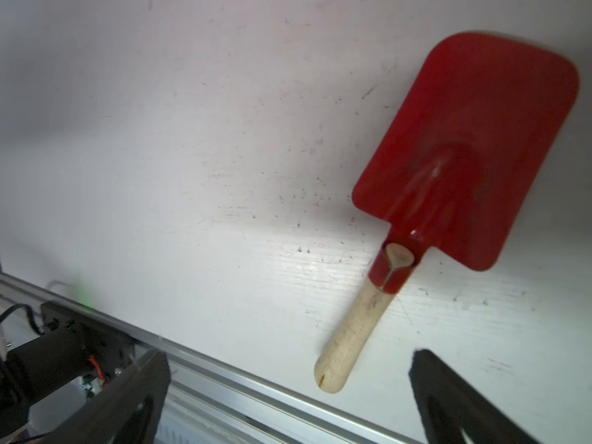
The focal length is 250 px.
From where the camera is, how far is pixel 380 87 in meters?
0.139

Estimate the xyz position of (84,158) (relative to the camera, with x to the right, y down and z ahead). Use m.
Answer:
(-0.229, -0.064, 0.264)

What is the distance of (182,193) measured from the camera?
0.700 feet

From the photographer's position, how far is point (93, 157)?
0.257m

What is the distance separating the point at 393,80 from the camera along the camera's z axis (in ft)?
0.444

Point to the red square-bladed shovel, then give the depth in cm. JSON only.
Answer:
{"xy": [472, 146], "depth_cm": 11.0}

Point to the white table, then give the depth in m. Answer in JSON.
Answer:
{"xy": [126, 154], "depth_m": 0.234}

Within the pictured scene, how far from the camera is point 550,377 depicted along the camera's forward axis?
133mm

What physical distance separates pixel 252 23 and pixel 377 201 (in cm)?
13.7

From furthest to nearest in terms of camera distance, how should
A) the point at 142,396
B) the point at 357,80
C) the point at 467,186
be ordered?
the point at 357,80 → the point at 467,186 → the point at 142,396

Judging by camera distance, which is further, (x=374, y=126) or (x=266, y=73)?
(x=266, y=73)

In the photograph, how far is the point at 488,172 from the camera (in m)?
0.110

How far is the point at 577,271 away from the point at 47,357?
1.516 ft

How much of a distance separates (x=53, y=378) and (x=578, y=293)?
458 mm

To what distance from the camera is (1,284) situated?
42.6cm

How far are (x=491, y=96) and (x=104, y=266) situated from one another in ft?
1.209

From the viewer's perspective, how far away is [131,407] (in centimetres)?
7.6

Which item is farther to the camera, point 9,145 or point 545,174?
point 9,145

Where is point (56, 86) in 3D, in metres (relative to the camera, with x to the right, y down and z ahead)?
(-0.260, -0.137, 0.262)
